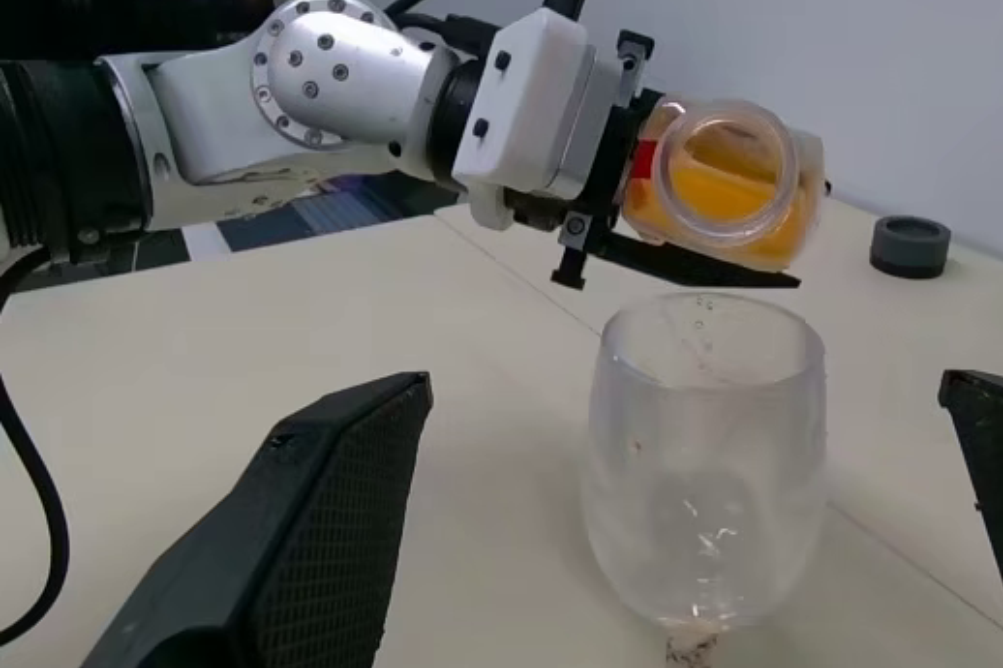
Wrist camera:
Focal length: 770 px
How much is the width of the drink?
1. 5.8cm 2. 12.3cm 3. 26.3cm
1
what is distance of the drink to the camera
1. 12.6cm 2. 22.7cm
2
